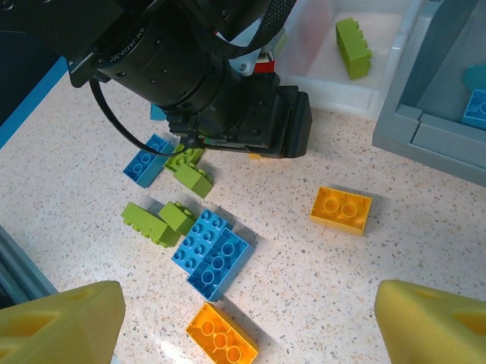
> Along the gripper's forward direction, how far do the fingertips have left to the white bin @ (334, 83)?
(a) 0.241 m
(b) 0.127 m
a
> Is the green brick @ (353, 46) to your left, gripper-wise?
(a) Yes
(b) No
b
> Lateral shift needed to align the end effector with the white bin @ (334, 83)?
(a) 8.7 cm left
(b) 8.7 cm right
b
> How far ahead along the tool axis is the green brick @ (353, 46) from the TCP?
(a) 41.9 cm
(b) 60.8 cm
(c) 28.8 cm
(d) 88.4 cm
c
